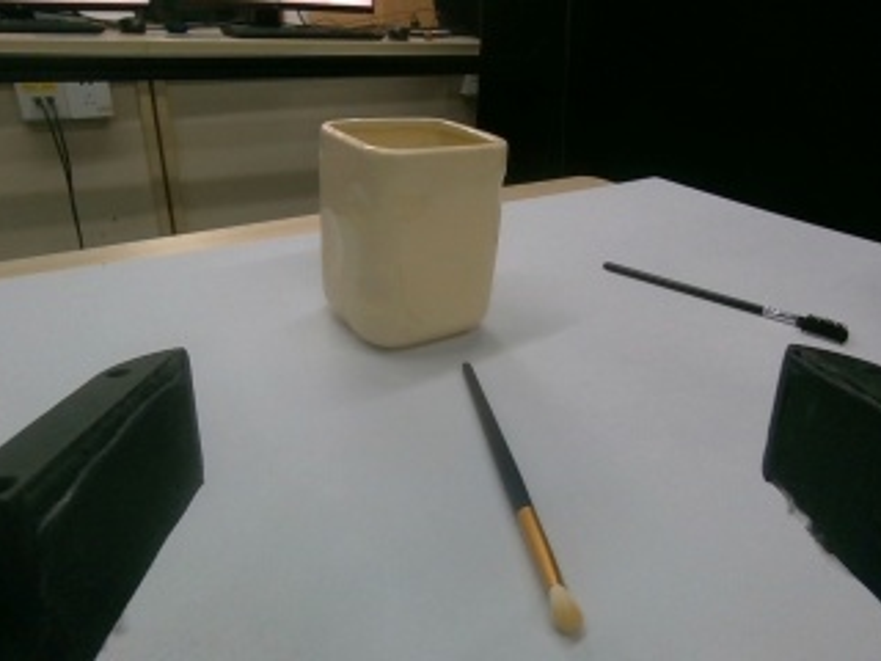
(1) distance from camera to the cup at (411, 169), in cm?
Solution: Maybe 27.8 cm.
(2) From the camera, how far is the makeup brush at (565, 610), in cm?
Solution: Looks like 18.7 cm.
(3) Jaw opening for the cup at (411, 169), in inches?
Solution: Roughly 3.7 in.
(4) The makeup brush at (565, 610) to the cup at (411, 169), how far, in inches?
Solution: Roughly 7.6 in in a straight line.
